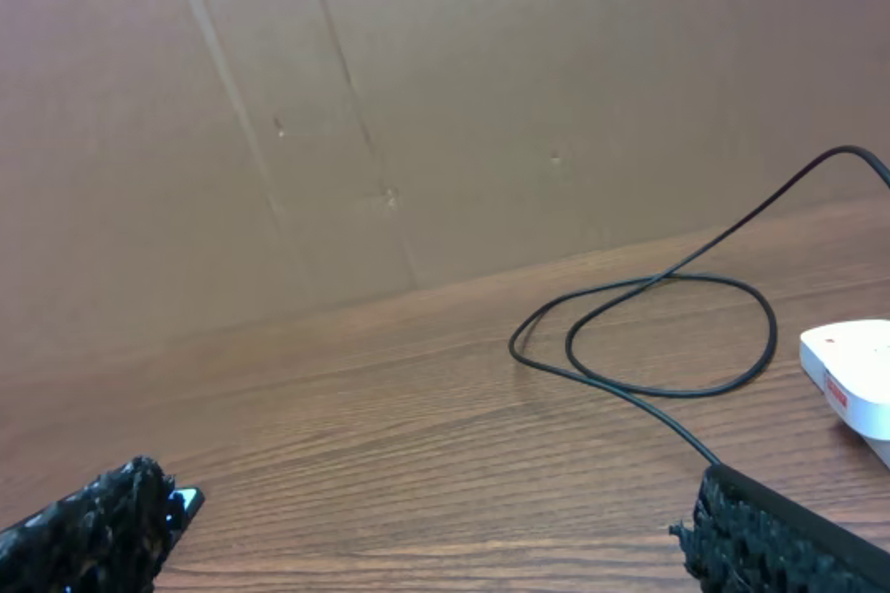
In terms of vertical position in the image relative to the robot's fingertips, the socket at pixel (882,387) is further up.
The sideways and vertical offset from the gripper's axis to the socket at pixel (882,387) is 8 in to the right and 3 in down.
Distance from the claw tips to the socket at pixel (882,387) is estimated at 10 in.
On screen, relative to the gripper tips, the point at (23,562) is lower.
